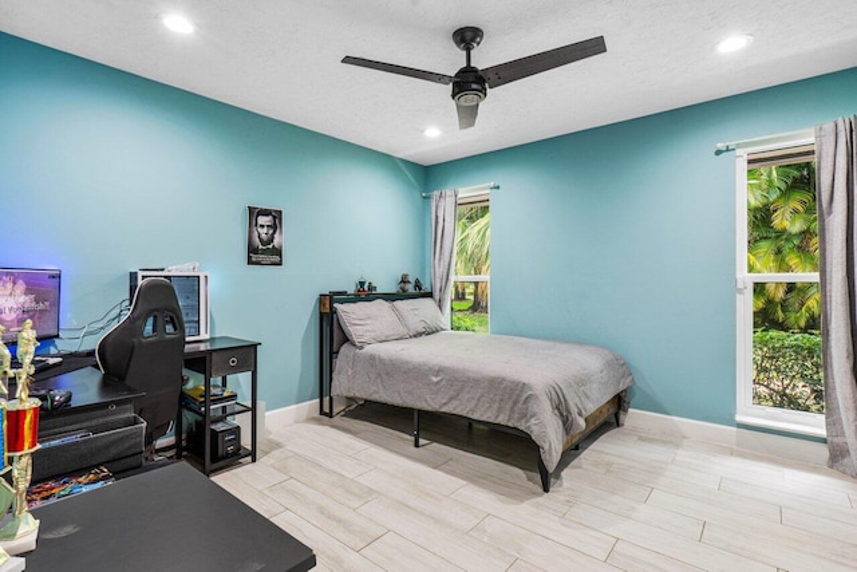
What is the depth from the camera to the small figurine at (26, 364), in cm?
74.1
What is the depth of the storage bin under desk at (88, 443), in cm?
118.1
